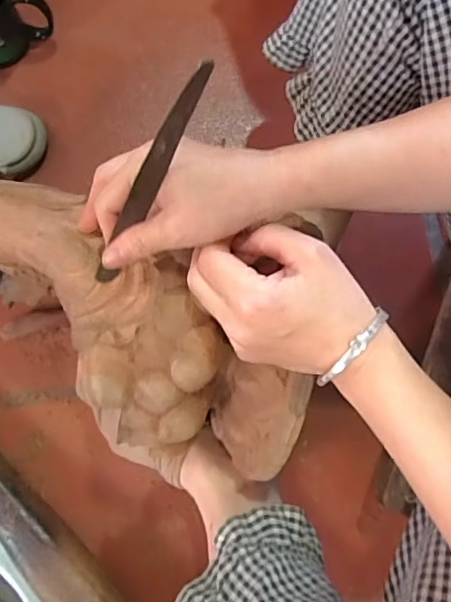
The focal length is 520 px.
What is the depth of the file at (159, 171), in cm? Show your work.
Endpoints: (203, 62), (103, 282)
Physical size ≈ 14.6 cm
Size in pixels = √((203 − 103)² + (282 − 62)²) = 242 px
Depth = focal length × physical size ÷ size in pixels = 520 × 14.6 ÷ 242 = 31.4 cm
